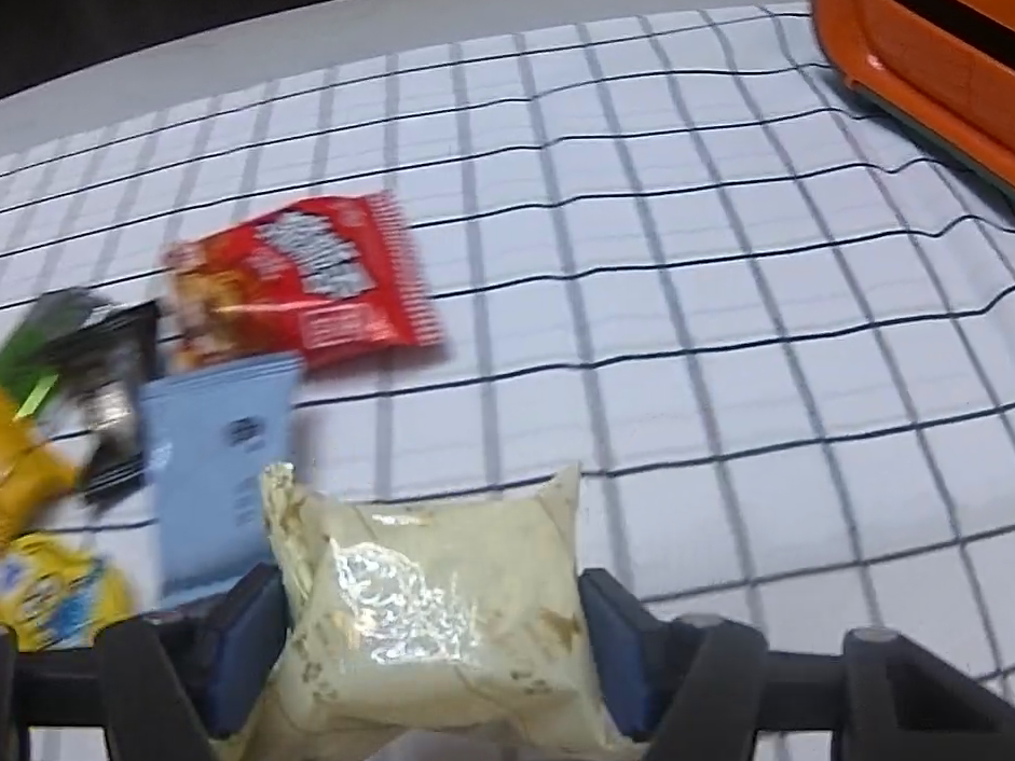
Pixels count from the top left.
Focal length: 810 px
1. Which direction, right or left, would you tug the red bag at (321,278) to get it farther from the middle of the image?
Left
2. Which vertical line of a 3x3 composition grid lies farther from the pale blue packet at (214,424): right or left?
Right
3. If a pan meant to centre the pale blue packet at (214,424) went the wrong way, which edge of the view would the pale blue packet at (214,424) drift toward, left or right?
Left
